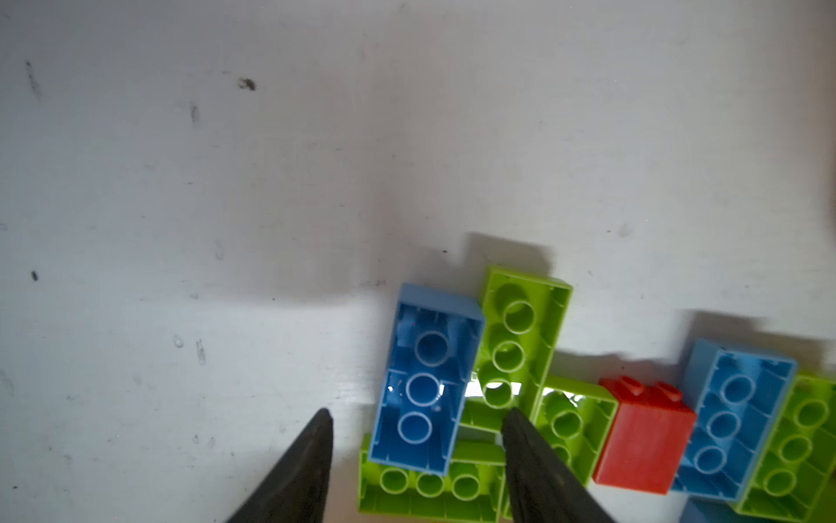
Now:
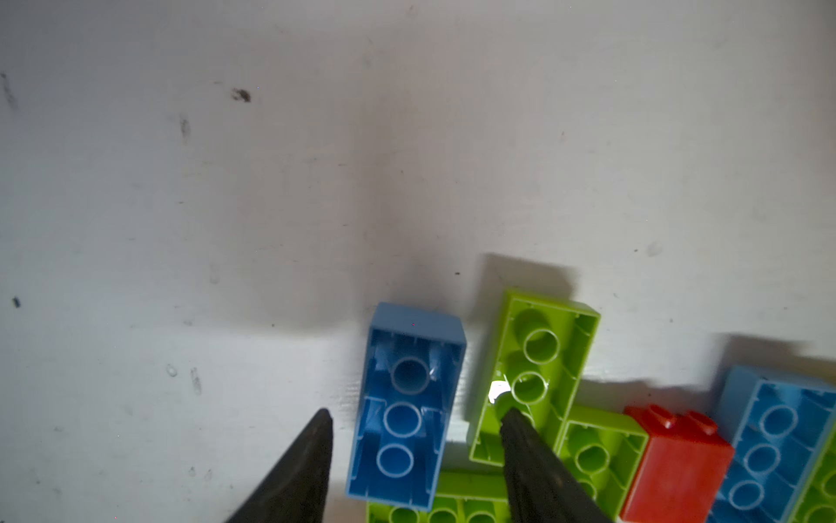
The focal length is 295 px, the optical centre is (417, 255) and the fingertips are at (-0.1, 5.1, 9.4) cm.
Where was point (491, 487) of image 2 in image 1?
[474, 452]
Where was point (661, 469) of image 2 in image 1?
[630, 434]
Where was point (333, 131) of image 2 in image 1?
[331, 118]
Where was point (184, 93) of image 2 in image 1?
[192, 81]
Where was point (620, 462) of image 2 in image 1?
[592, 428]
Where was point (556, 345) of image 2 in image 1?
[533, 316]
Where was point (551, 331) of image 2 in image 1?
[528, 302]
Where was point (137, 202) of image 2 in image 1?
[147, 183]
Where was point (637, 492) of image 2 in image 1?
[608, 456]
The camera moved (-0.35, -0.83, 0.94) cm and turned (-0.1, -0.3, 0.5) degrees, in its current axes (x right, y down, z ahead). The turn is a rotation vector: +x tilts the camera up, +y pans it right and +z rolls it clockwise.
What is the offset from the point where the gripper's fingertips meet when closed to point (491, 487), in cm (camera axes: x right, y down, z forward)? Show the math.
Match in image 1: (474, 452)
Lens distortion: small
Corrected for the turn = (474, 452) rotated by (0.1, 0.3, -0.5) degrees = (477, 451)
Shift in y = 451 - 487 = -36 px
Pixels from centre = 451 - 255 = 196 px
Depth = (focal length * move down - pixels from centre * move ahead) / shift = (295 * (-0.83) - 196 * 0.94) / (-36) = (-244.85 - 184.24) / (-36) = -429.09 / (-36) = 11.9 cm
Right of the camera ~ 3.0 cm
Down from the camera ~ 8.8 cm
Offset = (right, down, depth) - fingertips = (3.0, 8.8, 11.9) - (-0.1, 5.1, 9.4) = (3.1, 3.7, 2.5) cm
If I closed now, would that point be between the fingertips? no
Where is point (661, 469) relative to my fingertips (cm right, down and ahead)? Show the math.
Match in image 1: (630, 434)
Lens distortion: small
Corrected for the turn = (630, 434) rotated by (0.1, 0.3, -0.5) degrees = (634, 432)
Shift in y = 432 - 469 = -37 px
Pixels from centre = 432 - 255 = 177 px
Depth = (focal length * move down - pixels from centre * move ahead) / shift = (295 * (-0.83) - 177 * 0.94) / (-37) = (-244.85 - 166.38) / (-37) = -411.23 / (-37) = 11.1 cm
Right of the camera ~ 9.2 cm
Down from the camera ~ 7.6 cm
Offset = (right, down, depth) - fingertips = (9.2, 7.6, 11.1) - (-0.1, 5.1, 9.4) = (9.3, 2.5, 1.7) cm
If I closed now, would that point be between the fingertips? no
